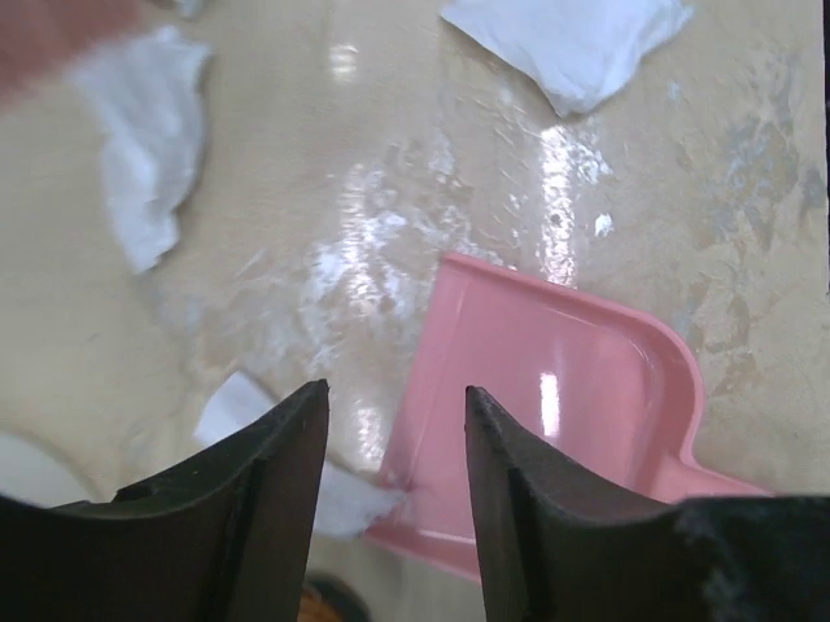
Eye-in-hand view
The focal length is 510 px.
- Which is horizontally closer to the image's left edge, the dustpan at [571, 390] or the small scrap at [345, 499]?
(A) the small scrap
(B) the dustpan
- A
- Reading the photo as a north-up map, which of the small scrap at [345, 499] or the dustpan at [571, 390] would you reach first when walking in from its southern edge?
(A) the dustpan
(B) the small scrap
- B
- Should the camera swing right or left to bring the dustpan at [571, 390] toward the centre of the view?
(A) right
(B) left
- A
